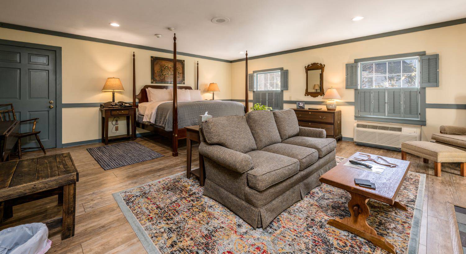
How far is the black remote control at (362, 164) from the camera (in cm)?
218.6
